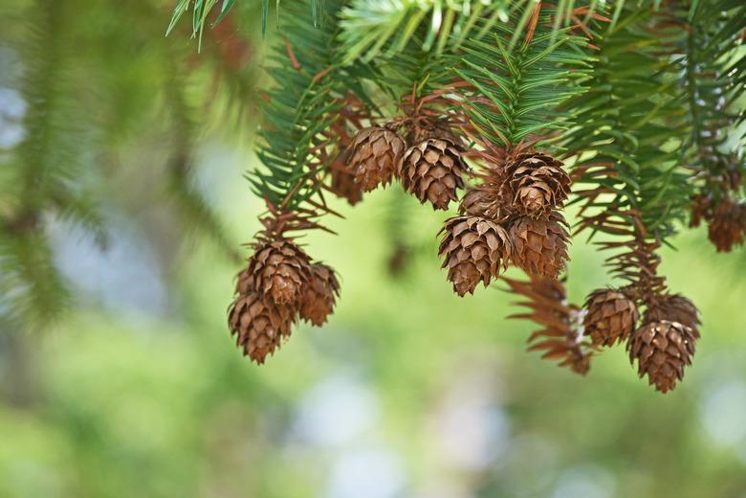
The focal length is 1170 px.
distance camera to the brown pine cone at pixel 472,252 - 43.7 centimetres
the point at 283,287 depth from viewpoint - 48.1 centimetres
the point at 279,83 / the brown pine cone at pixel 472,252 distance - 14.4 centimetres
real distance the point at 652,355 to the point at 283,287 - 15.5 centimetres
the point at 619,338 depth from viewpoint - 48.9 centimetres
